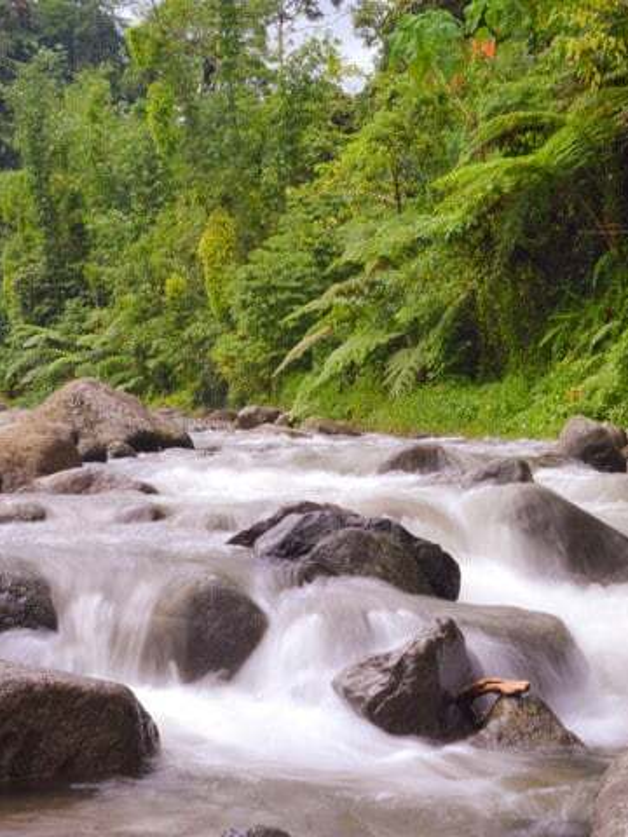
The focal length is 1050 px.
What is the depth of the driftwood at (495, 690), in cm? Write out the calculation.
Opposite edges: (460, 694), (531, 688)
Real size ≈ 30.5 cm
Apparent size = √((531 - 460)² + (694 - 688)²) = 71 px
Distance from the camera = focal length × real size / apparent size = 1050 × 30.5 / 71 = 451.1 cm
